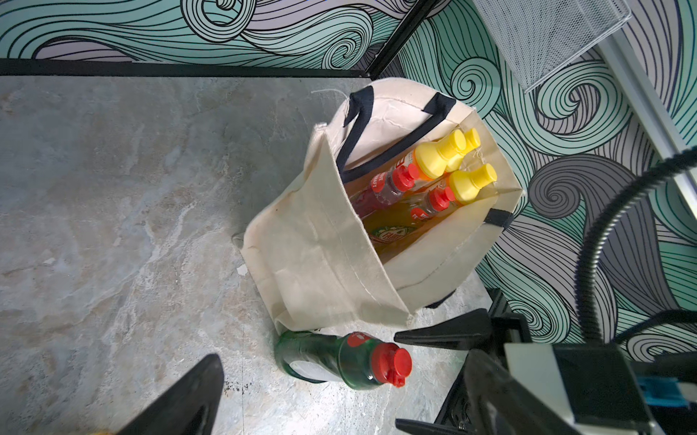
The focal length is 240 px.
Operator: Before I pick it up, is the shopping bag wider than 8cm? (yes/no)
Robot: Yes.
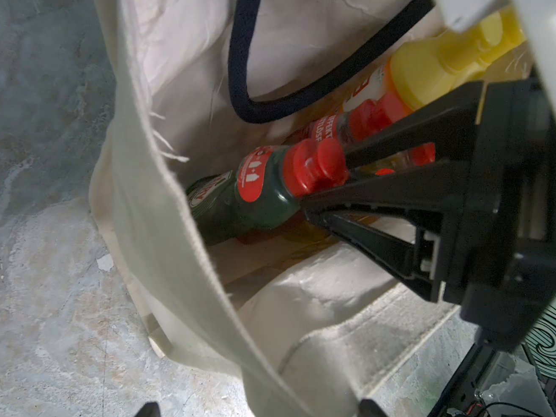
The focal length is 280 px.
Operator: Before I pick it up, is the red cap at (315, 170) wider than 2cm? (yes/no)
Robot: Yes.
